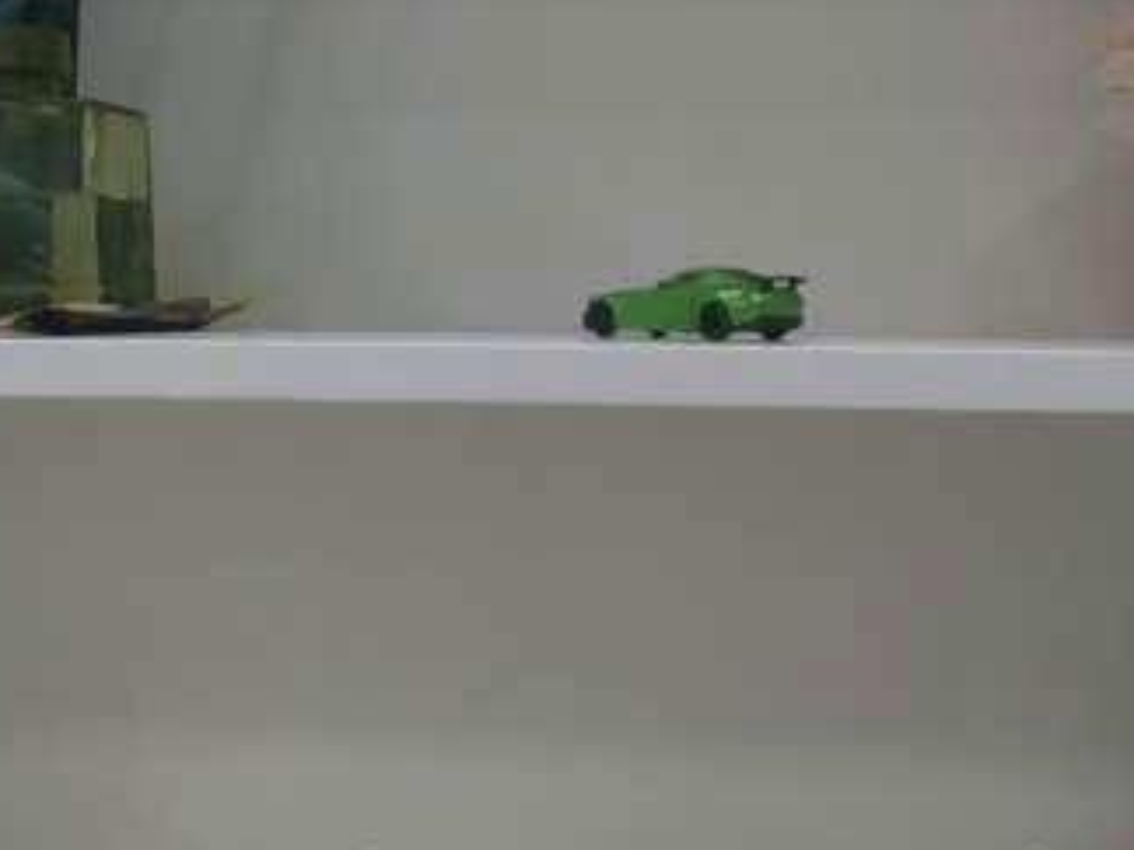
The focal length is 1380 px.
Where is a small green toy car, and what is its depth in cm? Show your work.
Position in the image: (705, 302)
Opposite edges: (589, 304), (803, 304)
Apparent size = 803 - 589 = 214 px
Physical size ≈ 7.7 cm
Distance from the camera = focal length × physical size / apparent size = 1380 × 7.7 / 214 = 49.7 cm
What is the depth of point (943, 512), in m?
0.654
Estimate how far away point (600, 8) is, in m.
0.623
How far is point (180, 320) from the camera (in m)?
0.544
